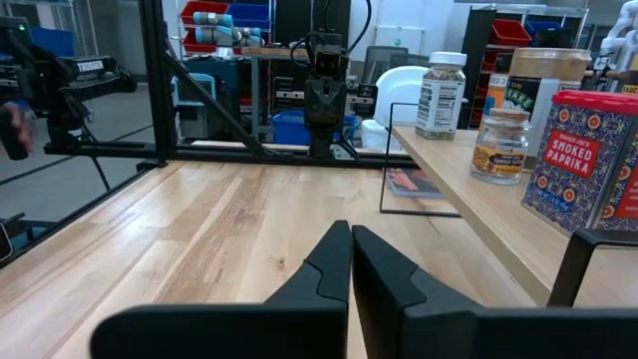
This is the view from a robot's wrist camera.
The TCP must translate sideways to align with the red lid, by 144 millimeters right.
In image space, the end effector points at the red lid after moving up.
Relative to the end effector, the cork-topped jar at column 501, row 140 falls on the right.
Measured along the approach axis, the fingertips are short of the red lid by 79 millimeters.
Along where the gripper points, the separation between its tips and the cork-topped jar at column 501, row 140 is 166 millimeters.
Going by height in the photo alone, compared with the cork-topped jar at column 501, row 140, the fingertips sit lower.
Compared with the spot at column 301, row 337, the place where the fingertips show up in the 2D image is higher.
